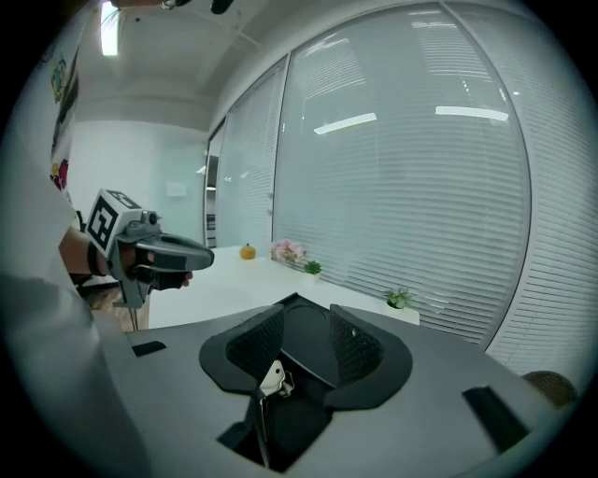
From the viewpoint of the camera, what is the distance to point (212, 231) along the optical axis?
246.0 cm

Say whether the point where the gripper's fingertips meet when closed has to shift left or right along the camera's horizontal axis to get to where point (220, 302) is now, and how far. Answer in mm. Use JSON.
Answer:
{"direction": "left", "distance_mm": 253}

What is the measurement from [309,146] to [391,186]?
0.422 metres

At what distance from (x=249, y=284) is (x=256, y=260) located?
27.6cm

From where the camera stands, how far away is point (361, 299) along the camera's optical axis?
448 millimetres

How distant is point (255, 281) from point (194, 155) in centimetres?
275.2

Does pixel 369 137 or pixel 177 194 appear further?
pixel 177 194

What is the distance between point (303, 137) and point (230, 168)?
0.983 metres

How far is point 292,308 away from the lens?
0.296 meters

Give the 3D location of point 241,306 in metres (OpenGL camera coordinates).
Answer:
(-0.183, -0.215, -0.385)

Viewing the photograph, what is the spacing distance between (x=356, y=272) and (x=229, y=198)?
4.272 feet

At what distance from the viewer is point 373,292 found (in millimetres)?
460

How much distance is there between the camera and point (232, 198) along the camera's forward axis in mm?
1221

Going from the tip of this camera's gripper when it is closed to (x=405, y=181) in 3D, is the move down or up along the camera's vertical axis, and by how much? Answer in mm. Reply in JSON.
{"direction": "up", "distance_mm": 226}

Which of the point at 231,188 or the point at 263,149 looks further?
the point at 231,188

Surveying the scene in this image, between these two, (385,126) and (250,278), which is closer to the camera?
(385,126)

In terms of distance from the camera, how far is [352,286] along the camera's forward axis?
1.686 feet

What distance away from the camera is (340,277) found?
54.9 centimetres

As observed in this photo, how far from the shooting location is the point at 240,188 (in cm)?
108.5

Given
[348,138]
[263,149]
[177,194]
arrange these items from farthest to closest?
[177,194] → [263,149] → [348,138]

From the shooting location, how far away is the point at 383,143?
0.394 m

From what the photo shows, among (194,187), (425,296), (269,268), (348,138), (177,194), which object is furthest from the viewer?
(194,187)

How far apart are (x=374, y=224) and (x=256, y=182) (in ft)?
2.619

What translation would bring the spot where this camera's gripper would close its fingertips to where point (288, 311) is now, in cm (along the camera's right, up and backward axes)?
(-2.2, -11.0, -17.8)

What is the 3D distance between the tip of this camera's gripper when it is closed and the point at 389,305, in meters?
0.369

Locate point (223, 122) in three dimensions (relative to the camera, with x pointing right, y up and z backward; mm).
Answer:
(-1179, 1726, -1627)

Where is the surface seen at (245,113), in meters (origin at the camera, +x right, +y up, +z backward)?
(-0.555, 1.215, -1.071)
